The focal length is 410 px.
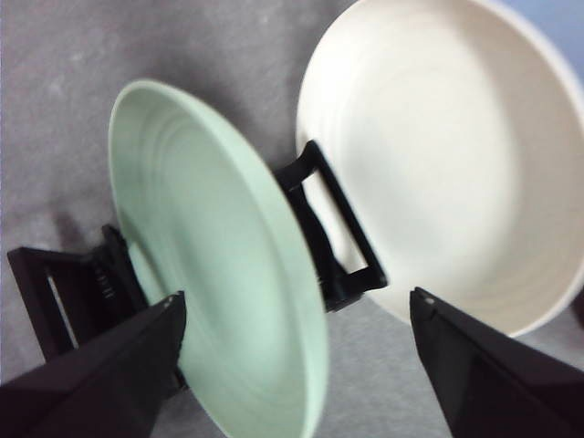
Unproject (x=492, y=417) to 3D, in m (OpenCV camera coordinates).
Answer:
(0.041, 0.042, 0.089)

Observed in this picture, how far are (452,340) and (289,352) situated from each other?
4.64 inches

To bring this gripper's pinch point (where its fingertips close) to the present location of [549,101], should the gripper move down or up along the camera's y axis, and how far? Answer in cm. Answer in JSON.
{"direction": "up", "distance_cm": 7.8}

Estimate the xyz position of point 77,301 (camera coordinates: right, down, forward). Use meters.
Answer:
(-0.140, 0.052, 0.264)

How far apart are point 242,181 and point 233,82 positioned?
23.8 cm

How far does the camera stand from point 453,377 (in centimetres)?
10.5

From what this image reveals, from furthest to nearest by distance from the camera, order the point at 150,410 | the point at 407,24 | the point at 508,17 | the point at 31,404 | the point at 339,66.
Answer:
the point at 339,66 > the point at 407,24 > the point at 508,17 > the point at 150,410 > the point at 31,404

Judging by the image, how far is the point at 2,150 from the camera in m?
0.33

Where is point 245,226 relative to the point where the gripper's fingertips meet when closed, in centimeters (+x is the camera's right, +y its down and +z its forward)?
(-2.6, -2.3, 6.8)

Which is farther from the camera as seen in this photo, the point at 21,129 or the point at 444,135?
the point at 21,129

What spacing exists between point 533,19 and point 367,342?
270 mm

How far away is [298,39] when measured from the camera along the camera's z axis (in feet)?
1.25

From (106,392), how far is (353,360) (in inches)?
10.26

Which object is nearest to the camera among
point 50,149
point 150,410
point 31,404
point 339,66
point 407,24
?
point 31,404

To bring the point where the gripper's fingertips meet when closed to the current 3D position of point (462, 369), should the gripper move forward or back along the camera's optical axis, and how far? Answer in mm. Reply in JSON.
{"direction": "back", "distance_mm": 32}

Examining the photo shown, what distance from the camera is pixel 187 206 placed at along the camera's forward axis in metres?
0.24

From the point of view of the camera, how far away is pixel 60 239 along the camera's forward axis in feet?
1.06

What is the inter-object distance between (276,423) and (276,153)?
0.21m

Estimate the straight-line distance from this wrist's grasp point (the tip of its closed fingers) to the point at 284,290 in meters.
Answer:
0.06

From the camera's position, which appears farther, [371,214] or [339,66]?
[371,214]

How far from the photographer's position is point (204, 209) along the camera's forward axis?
0.23 metres

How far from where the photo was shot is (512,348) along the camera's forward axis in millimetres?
92

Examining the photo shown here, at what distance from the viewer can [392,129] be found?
275 millimetres

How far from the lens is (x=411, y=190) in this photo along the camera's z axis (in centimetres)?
27.8

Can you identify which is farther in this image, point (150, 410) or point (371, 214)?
point (371, 214)

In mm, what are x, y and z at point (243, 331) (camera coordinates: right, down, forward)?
(-32, 65, 241)

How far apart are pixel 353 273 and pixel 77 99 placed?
268 millimetres
